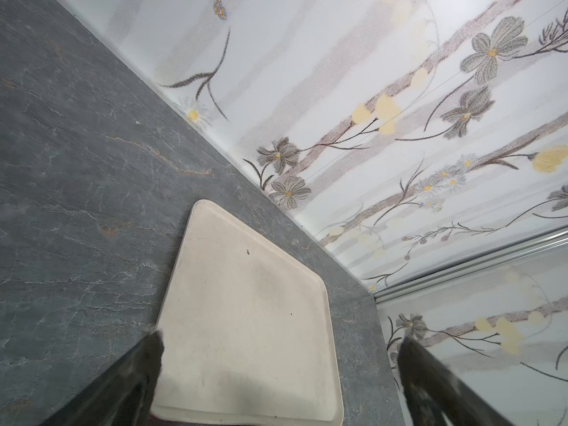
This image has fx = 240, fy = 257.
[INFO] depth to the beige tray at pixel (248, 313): 0.363 metres.
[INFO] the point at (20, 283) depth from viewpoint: 0.188 metres.
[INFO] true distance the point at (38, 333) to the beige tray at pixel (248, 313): 0.234 metres.
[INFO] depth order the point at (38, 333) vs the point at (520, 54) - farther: The point at (520, 54).
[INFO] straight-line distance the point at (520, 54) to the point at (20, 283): 0.766 metres.
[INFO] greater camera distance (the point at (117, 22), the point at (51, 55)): The point at (117, 22).
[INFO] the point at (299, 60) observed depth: 0.433 metres.
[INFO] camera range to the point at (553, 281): 0.669 metres.
